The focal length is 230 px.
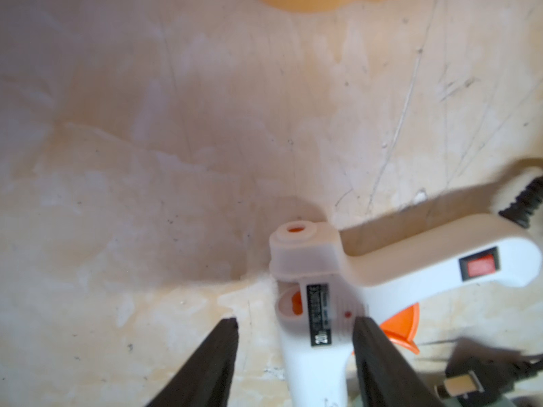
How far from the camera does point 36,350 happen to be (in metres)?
0.136

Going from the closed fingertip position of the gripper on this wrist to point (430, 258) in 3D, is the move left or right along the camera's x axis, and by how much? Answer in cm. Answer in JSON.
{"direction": "right", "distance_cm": 5.5}

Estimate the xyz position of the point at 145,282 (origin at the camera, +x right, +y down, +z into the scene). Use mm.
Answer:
(-61, 36, 119)

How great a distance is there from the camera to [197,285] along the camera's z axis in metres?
0.118

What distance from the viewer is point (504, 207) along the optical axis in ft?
0.314

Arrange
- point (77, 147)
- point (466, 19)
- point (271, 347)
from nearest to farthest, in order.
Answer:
point (466, 19)
point (77, 147)
point (271, 347)

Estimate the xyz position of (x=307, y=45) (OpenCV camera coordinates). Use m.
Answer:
(0.014, -0.056, 0.084)

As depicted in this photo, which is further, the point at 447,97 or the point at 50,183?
the point at 50,183

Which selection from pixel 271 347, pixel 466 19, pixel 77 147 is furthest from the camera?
pixel 271 347

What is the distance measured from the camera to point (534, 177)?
3.56 inches

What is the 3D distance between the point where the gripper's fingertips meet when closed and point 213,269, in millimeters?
46

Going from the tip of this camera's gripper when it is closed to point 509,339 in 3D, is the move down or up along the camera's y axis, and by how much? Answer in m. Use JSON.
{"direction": "down", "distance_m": 0.022}

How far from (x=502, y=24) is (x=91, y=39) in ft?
0.499

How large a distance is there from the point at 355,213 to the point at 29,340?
180mm

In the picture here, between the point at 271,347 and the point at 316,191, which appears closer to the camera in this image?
the point at 316,191

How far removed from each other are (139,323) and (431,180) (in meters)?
0.158

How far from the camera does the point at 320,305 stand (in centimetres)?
8.8

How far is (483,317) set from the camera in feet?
0.371

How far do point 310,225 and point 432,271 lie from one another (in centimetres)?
5.2

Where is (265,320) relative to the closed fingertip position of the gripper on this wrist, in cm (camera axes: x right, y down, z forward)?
(-1.2, 0.8, 2.6)

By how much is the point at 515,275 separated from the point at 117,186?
16.9 cm

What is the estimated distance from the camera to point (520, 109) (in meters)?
0.083

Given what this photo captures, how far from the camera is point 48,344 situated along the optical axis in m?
0.134

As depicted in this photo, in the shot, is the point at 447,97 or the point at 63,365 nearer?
the point at 447,97

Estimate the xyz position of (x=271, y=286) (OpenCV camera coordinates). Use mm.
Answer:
(1, 39, 115)

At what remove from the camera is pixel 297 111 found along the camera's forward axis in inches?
3.59

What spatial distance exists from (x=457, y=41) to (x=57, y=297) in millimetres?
208
